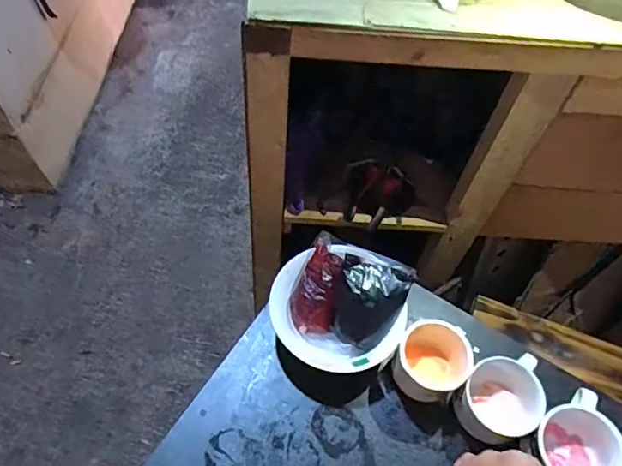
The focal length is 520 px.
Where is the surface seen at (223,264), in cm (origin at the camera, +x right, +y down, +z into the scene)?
(-24.8, 8.8, 145.6)

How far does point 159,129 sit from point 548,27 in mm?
1453

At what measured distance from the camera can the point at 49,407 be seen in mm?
1243

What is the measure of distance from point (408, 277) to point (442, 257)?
0.819 ft

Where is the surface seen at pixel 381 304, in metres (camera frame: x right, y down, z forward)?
(0.080, 0.082, 0.604)

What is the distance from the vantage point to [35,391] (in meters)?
1.26

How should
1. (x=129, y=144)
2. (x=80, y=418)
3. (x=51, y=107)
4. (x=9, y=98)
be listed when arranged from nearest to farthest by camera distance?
(x=80, y=418)
(x=9, y=98)
(x=51, y=107)
(x=129, y=144)

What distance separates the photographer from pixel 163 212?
157.2cm

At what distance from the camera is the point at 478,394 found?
1.967ft

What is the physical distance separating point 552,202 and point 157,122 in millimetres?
1392

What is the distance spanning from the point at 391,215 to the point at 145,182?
1.08 meters

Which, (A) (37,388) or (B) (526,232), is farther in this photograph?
(A) (37,388)

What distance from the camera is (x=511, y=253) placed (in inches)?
37.63

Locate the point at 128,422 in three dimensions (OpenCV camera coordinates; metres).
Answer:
(-0.441, 0.458, 1.232)

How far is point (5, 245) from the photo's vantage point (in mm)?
1482

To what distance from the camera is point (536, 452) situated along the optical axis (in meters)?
0.54

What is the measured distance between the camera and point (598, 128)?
60.6 centimetres

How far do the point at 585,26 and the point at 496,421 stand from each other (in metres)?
0.40

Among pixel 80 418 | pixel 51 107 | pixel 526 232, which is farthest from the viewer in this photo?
pixel 51 107

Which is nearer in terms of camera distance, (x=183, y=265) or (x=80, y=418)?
(x=80, y=418)

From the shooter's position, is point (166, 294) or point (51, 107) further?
point (51, 107)

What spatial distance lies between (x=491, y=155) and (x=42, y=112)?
1.35 metres

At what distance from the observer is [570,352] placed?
0.78 meters
